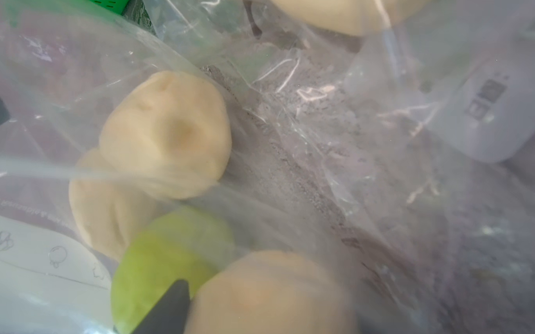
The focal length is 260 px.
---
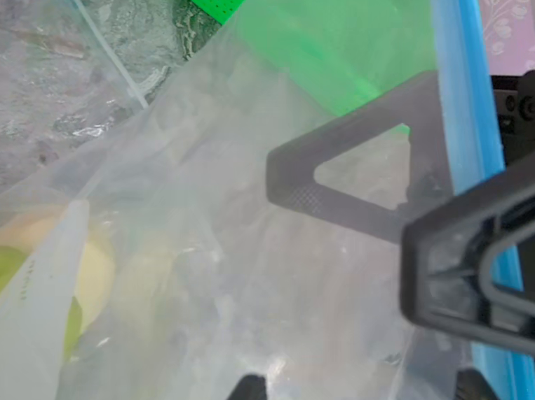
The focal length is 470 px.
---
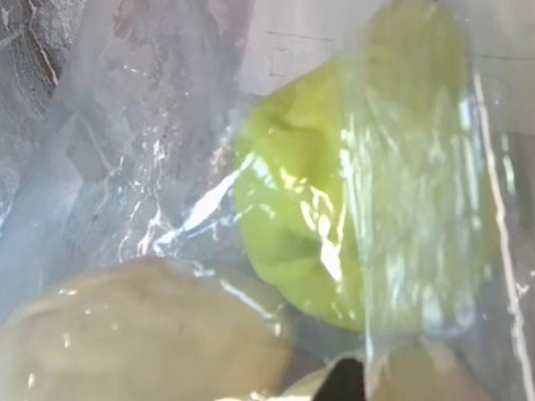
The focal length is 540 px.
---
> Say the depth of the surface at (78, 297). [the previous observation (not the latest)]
Approximately 323 millimetres.
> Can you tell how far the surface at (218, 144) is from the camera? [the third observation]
Approximately 221 millimetres.
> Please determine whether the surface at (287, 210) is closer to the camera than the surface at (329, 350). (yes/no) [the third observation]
Yes.
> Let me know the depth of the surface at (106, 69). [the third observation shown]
Approximately 254 millimetres.
